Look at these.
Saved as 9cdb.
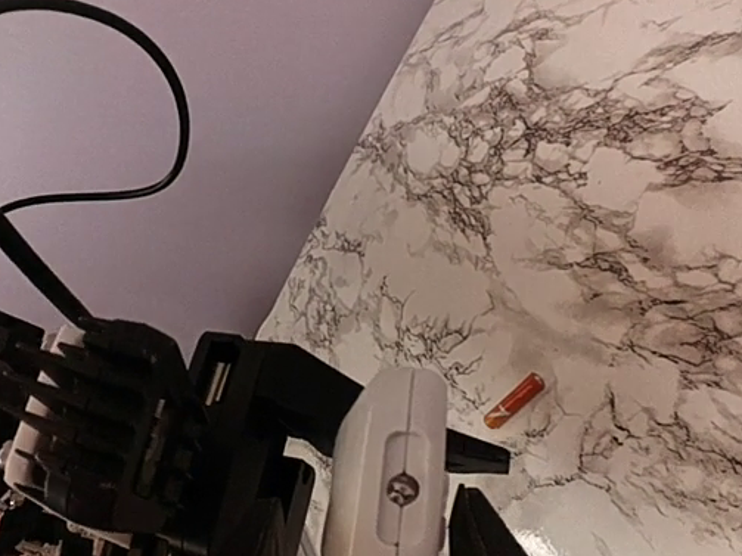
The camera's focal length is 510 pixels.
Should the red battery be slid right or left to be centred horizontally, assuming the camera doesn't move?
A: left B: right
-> A
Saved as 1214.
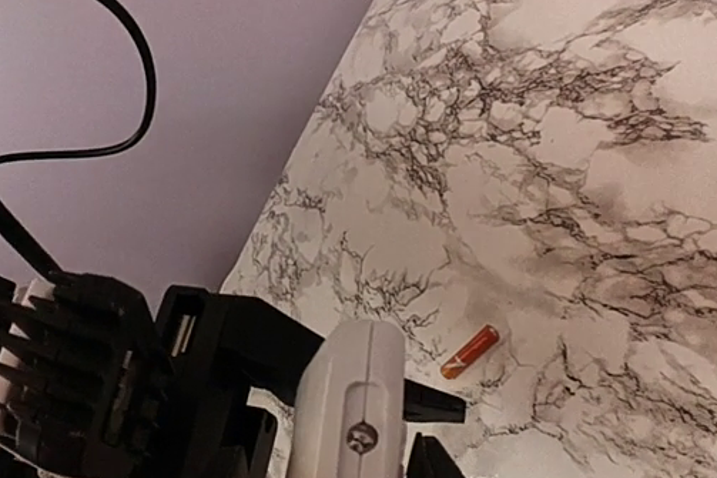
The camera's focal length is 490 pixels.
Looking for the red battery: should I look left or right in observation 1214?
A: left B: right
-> B
